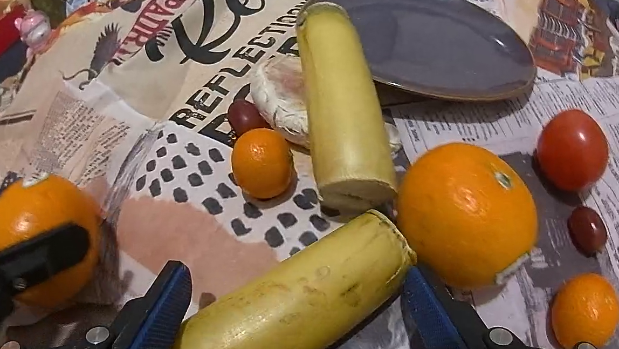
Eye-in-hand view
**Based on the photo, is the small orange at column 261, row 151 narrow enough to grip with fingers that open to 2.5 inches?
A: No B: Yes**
B

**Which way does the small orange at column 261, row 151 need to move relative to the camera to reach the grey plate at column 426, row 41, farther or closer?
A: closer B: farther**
B

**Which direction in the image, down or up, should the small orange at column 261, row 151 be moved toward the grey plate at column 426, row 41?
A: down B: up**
B

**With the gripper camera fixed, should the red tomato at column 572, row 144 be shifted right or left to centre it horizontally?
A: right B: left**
B

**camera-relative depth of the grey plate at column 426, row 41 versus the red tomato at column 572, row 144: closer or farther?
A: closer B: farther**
B

